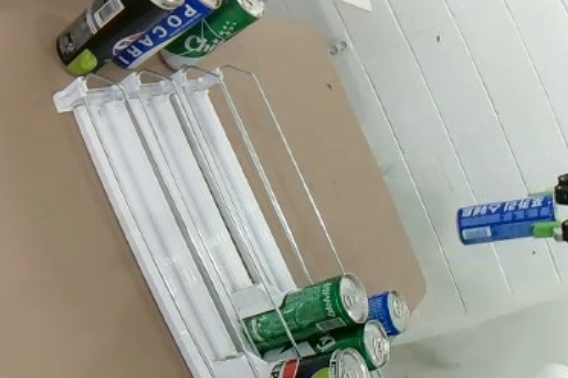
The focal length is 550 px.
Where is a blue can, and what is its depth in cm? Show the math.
Location: (509, 218)
Opposite edges: (504, 202), (510, 238)
Apparent size = √((510 − 504)² + (238 − 202)²) = 36 px
Actual size ≈ 4.7 cm
Distance = focal length × actual size ÷ apparent size = 550 × 4.7 ÷ 36 = 71.8 cm
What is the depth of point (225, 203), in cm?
62.5
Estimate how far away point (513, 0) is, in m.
1.69
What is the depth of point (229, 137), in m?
0.69
